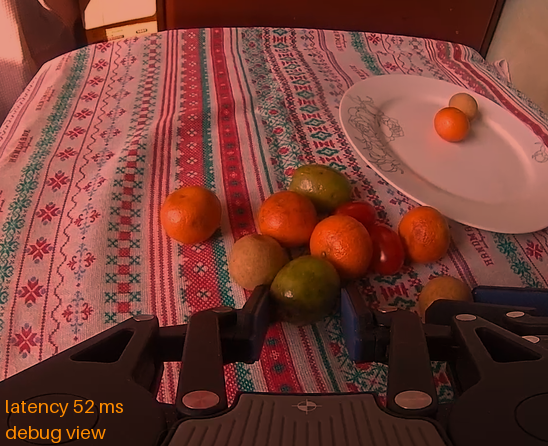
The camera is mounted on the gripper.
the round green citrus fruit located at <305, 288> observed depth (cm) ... 15
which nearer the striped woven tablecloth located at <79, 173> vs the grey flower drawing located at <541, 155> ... striped woven tablecloth
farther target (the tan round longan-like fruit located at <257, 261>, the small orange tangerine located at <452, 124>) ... small orange tangerine
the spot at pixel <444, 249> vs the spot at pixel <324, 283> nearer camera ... spot at pixel <324, 283>
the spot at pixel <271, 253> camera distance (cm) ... 17
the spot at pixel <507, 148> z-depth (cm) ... 27
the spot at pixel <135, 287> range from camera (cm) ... 17
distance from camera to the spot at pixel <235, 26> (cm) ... 37
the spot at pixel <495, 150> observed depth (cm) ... 27
